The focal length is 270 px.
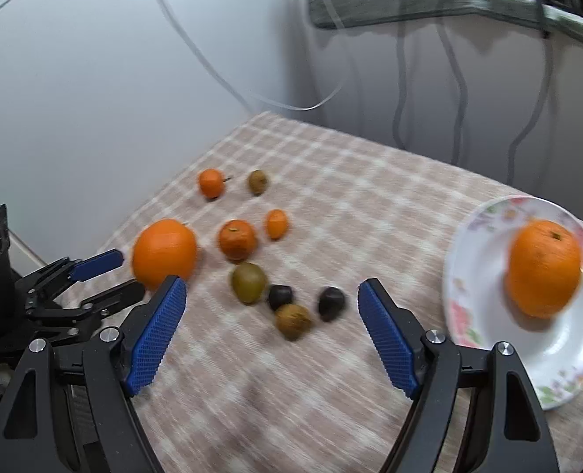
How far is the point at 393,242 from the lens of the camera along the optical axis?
23.1cm

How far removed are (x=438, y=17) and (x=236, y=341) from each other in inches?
18.75

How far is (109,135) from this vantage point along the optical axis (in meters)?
0.291

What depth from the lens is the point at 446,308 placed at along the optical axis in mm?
151

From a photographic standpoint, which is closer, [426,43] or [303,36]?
[426,43]

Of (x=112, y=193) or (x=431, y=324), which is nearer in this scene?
(x=431, y=324)

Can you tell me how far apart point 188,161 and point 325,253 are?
0.287 metres

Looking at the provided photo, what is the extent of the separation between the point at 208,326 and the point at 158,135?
287 mm

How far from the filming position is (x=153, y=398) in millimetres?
183

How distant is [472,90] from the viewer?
31.1cm

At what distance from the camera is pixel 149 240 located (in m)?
0.229

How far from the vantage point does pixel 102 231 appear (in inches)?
13.33

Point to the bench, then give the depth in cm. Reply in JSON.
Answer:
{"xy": [356, 204], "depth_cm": 26.7}

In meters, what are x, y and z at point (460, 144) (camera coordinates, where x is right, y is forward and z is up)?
(0.309, 0.401, 0.155)

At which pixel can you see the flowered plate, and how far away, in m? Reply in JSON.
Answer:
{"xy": [488, 221], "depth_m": 0.183}

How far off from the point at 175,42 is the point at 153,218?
261mm

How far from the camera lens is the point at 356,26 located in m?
0.352

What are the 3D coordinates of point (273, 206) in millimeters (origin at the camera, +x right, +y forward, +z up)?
(-19, 297, 33)
